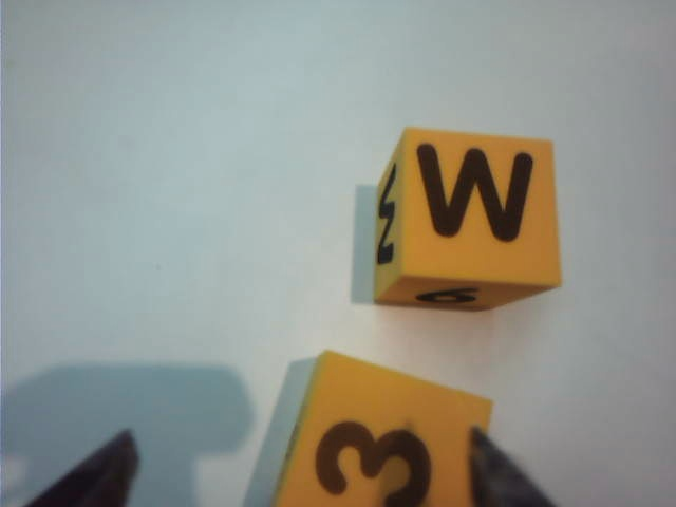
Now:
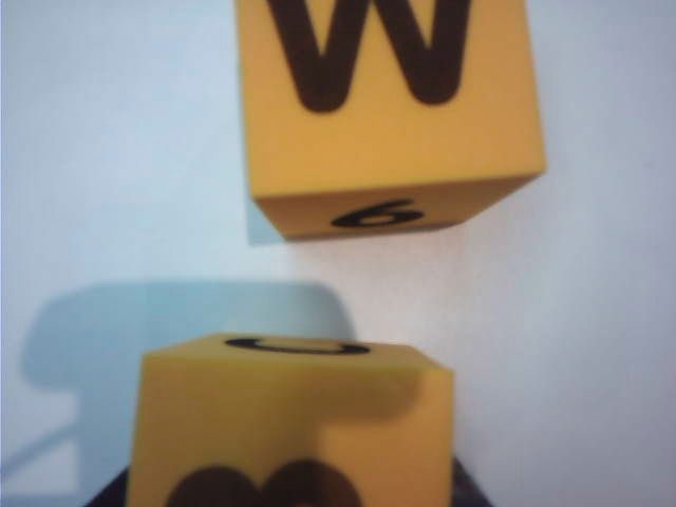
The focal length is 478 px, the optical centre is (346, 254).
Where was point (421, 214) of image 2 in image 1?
[474, 299]
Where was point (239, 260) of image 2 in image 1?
[343, 311]
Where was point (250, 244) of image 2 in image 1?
[352, 302]
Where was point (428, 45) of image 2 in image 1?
[503, 212]
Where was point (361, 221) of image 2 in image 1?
[436, 298]
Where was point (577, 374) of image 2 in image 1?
[557, 423]
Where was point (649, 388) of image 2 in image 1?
[602, 440]
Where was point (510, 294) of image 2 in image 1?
[518, 362]
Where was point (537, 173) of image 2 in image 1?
[554, 286]
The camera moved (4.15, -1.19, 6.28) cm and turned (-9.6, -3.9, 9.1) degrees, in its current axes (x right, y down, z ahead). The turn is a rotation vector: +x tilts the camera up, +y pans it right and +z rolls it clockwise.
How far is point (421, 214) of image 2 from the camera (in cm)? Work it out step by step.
Same point in image 1: (474, 299)
Lens distortion: small
With the camera's turn undone = (474, 299) rotated by (9.6, 3.9, -9.1) degrees = (509, 195)
Disparity in x = 509 - 421 = 88 px
Pixels from centre = 509 - 346 = 163 px
Depth = (focal length × move right - pixels from centre × move ahead) / disparity = (478 × 4.15 - 163 × 6.28) / 88 = (1983.7 - 1023.64) / 88 = 960.06 / 88 = 10.9 cm
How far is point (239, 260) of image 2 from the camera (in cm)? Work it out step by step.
Same point in image 1: (343, 311)
Lens distortion: small
With the camera's turn undone = (343, 311) rotated by (9.6, 3.9, -9.1) degrees = (378, 228)
Disparity in x = 378 - 239 = 139 px
Pixels from centre = 378 - 346 = 32 px
Depth = (focal length × move right - pixels from centre × move ahead) / disparity = (478 × 4.15 - 32 × 6.28) / 139 = (1983.7 - 200.96) / 139 = 1782.74 / 139 = 12.8 cm
